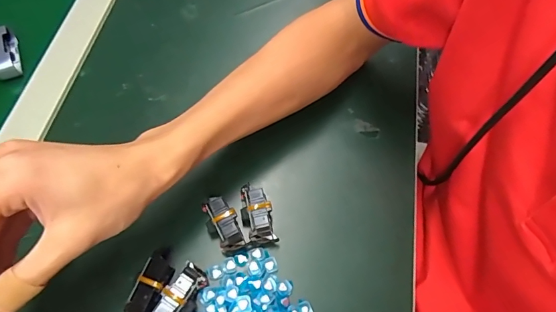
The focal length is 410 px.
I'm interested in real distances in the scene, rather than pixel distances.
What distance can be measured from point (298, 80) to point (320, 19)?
2.28 inches

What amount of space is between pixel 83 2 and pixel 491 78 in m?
0.430

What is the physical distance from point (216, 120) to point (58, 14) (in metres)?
0.369

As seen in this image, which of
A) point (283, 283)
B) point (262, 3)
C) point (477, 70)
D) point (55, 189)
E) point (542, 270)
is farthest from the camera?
point (262, 3)

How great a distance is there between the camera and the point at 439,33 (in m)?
0.302

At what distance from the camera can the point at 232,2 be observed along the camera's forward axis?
0.475 metres

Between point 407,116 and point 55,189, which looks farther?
point 407,116

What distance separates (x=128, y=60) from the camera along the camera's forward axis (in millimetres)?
427

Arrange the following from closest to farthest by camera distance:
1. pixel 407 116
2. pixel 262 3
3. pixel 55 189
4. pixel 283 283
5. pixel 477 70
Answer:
pixel 55 189, pixel 477 70, pixel 283 283, pixel 407 116, pixel 262 3

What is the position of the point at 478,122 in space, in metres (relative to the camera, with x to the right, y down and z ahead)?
(0.151, -0.025, 0.307)

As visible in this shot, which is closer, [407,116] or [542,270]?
[542,270]

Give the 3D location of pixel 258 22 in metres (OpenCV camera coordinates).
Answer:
(-0.022, -0.156, 0.474)

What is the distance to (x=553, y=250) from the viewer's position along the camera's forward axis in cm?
23.8

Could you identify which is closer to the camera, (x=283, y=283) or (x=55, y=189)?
(x=55, y=189)

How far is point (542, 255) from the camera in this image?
0.248 meters

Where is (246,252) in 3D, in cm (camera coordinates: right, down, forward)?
(-2.6, 7.9, 33.6)

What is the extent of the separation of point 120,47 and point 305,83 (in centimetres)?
21.4

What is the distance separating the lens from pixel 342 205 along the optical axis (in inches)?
14.18

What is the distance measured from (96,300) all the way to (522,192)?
0.308 m

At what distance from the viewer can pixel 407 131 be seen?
390 mm

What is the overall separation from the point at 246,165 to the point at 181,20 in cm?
20.2

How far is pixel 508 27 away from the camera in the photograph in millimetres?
258

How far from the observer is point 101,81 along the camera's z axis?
413mm
